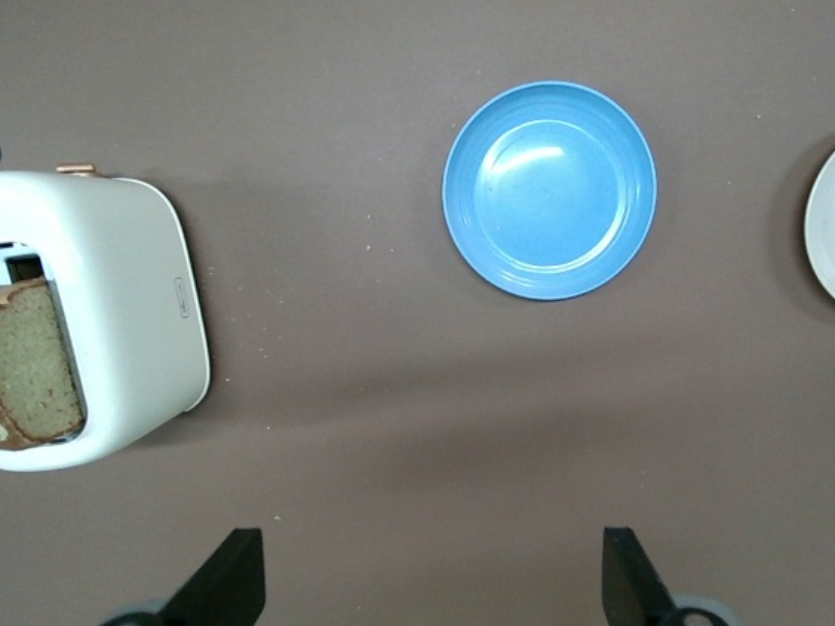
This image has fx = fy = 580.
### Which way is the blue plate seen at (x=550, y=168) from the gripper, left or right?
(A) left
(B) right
B

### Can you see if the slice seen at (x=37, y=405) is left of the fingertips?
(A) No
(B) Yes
B

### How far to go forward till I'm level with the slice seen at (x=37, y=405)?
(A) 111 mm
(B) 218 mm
B

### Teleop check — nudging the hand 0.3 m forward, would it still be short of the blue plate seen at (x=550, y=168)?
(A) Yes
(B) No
A

